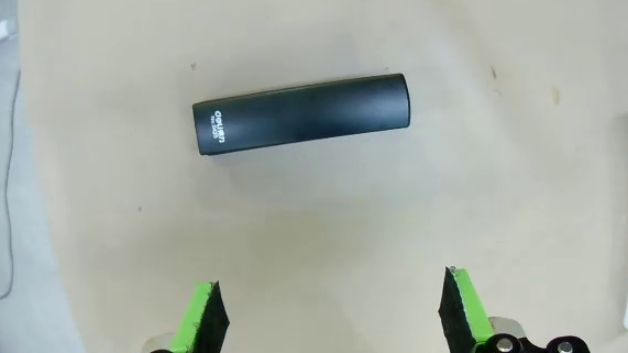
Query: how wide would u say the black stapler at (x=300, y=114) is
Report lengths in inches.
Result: 1.1 in or so.
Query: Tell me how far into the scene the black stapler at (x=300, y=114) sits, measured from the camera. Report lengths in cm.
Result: Maybe 19.4 cm.
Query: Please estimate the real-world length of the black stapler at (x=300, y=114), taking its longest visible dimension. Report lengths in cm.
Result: Around 11.1 cm long.
